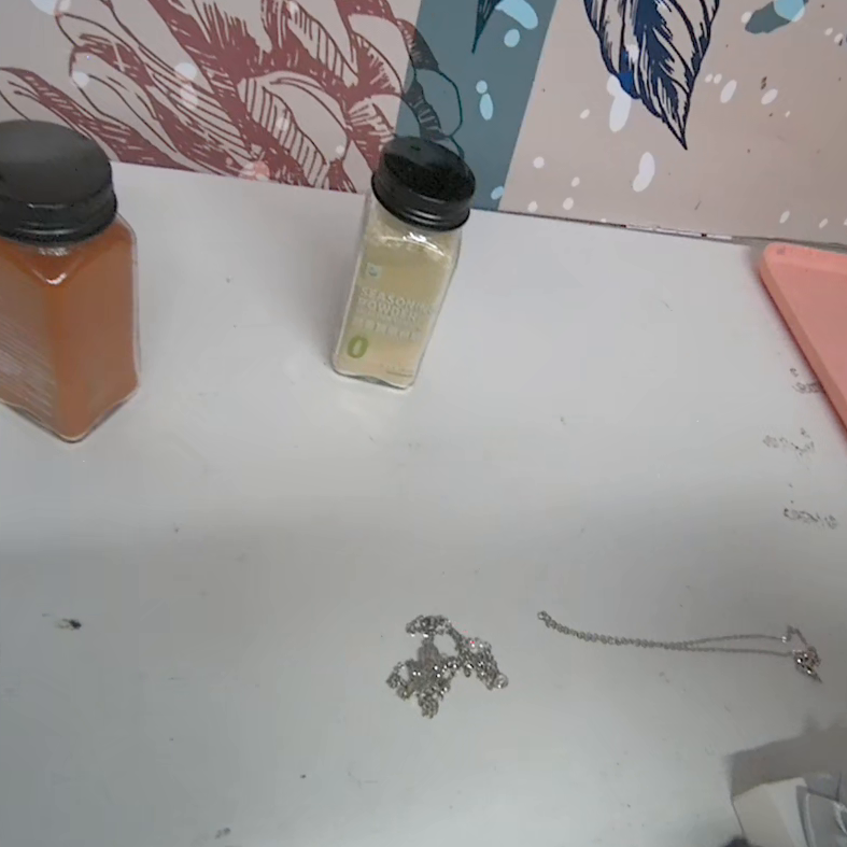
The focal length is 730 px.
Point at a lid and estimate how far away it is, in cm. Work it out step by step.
Pixel: (34, 170)
Edges: (38, 122), (38, 243)
Apparent size = 243 − 122 = 121 px
Physical size ≈ 4.1 cm
Distance from the camera = focal length × physical size / apparent size = 730 × 4.1 / 121 = 24.7 cm
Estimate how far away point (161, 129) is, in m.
0.423
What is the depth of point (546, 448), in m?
0.387
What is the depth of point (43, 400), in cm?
28.0
